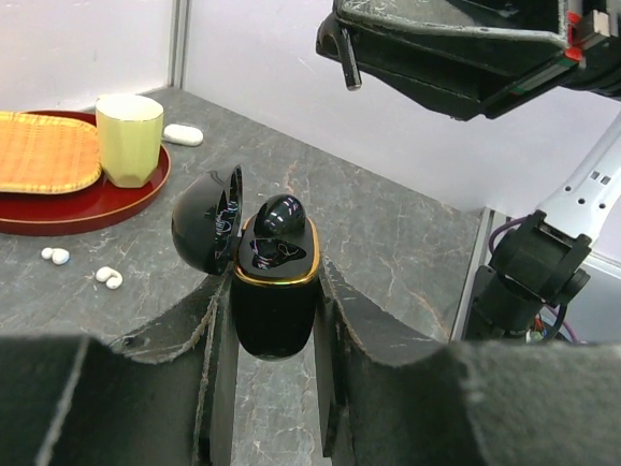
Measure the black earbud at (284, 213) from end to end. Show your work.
Real span: about 1.5 cm
Opposite edges: (256, 218), (304, 211)
Span in the image = sqrt((304 - 256)^2 + (218 - 211)^2) = 49 px
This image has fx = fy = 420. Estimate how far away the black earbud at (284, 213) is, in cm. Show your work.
Depth = focal length * real span / span in the image = 420 * 1.5 / 49 = 12.9 cm
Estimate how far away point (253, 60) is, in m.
0.880
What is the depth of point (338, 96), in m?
0.819
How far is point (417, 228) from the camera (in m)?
0.675
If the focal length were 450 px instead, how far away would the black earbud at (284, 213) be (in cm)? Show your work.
Depth = focal length * real span / span in the image = 450 * 1.5 / 49 = 13.8 cm
